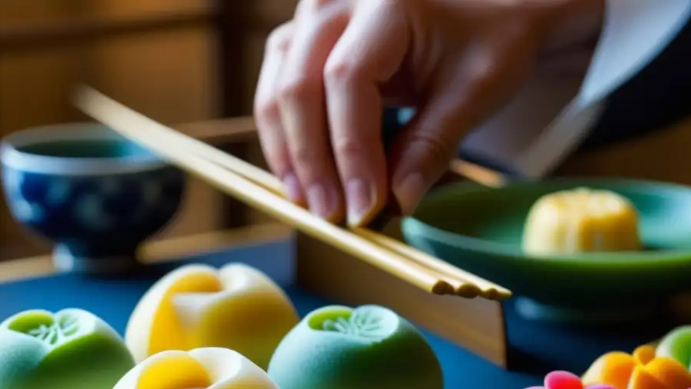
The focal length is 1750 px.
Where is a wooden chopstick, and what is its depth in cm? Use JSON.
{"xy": [279, 207], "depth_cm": 57.5}
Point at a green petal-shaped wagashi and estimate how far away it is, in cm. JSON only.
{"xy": [40, 383], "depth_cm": 47.4}
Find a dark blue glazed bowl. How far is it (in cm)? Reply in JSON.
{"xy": [87, 192], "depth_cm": 63.3}
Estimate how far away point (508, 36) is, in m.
0.600
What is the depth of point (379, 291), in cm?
59.7
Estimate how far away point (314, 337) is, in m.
0.487
